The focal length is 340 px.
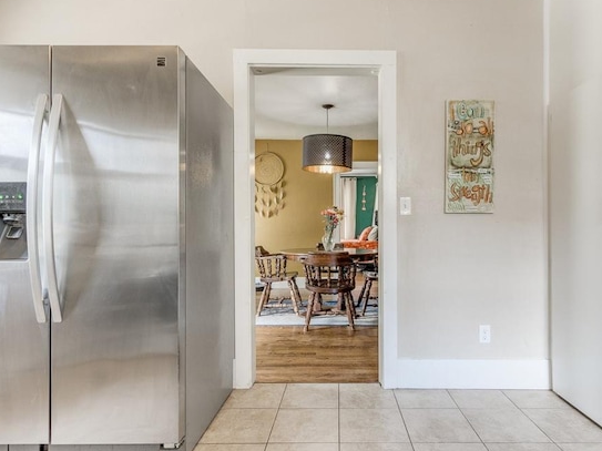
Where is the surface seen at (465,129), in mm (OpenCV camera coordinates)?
(1063, -624, 2162)

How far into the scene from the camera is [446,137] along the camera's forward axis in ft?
7.11

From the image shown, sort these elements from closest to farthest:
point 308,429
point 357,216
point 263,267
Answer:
point 308,429 → point 263,267 → point 357,216

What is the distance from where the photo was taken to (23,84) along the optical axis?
4.67 ft

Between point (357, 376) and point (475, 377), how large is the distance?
2.48ft

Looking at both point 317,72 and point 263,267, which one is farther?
point 263,267

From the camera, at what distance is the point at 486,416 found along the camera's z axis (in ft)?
6.05

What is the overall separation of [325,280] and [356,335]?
60 centimetres

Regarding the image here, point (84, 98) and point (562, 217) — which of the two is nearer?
point (84, 98)

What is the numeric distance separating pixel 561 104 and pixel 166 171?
7.43 feet

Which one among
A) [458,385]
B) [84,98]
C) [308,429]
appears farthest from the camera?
[458,385]

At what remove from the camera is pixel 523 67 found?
2.16 m

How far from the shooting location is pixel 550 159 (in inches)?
83.5

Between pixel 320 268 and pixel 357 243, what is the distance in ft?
6.08

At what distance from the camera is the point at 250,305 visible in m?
2.22

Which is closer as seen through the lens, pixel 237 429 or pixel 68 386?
pixel 68 386

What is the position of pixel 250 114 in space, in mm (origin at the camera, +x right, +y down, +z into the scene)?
(-335, -735, 2241)

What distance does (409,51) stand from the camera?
2.18 metres

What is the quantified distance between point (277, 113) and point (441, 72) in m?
2.72

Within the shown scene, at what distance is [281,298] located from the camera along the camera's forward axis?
4.91 m

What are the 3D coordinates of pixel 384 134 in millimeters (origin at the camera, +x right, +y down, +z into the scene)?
(543, -592, 2186)

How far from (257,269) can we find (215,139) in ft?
8.40

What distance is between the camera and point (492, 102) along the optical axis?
2.17 meters
